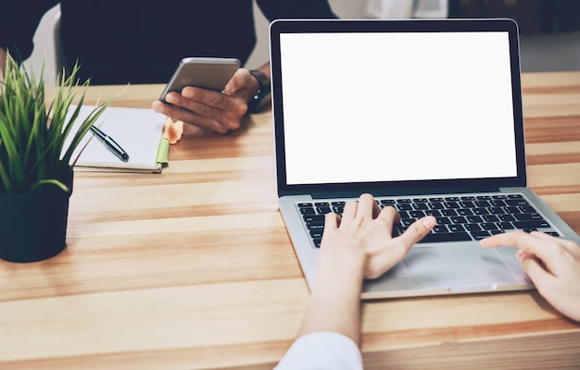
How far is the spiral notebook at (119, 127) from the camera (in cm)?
95.0
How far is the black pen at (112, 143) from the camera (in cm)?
90.7
